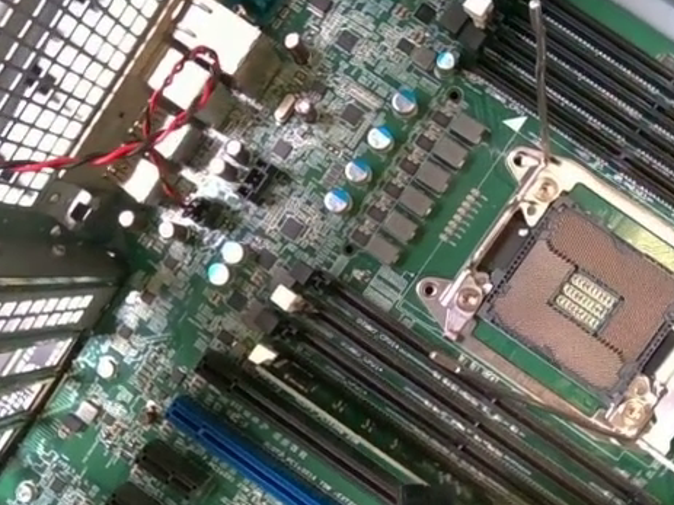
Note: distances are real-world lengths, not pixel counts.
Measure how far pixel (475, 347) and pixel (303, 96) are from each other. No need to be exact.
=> 4 inches.
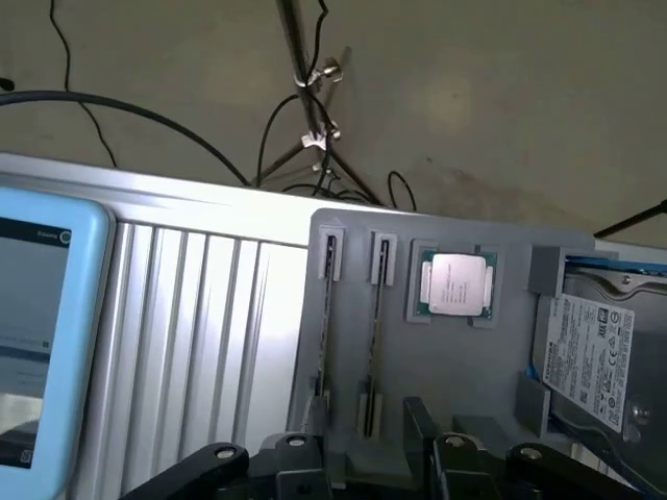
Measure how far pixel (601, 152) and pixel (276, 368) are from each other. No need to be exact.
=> 49 inches.
